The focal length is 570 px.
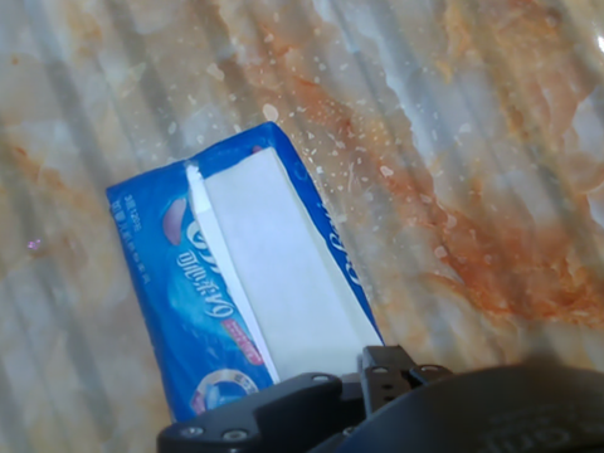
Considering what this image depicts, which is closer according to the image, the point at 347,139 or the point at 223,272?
the point at 223,272

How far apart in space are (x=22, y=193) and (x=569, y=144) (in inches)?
11.95

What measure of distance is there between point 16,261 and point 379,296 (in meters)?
0.198

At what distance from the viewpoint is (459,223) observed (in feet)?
1.027

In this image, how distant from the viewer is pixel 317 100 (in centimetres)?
32.0

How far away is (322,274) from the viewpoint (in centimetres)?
25.5

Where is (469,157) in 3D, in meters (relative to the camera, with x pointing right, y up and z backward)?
(0.093, 0.038, -0.317)

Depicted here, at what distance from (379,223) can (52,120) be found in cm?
19.2

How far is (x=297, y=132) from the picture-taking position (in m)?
0.318

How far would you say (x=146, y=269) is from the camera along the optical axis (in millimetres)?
252

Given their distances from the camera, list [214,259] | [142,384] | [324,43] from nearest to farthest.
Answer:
[214,259]
[142,384]
[324,43]

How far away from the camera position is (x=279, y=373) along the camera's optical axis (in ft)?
0.811

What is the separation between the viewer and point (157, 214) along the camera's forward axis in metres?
0.253

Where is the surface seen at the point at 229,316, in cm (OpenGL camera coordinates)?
(-3.2, -3.9, -24.7)

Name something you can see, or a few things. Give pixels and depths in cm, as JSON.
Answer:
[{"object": "blue tissue pack", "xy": [181, 302], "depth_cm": 24.7}, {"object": "napkin", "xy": [288, 272], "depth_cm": 25.1}]

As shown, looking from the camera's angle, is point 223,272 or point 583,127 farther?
point 583,127

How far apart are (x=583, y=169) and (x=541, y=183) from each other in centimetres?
2.4

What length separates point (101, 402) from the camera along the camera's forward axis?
300 millimetres
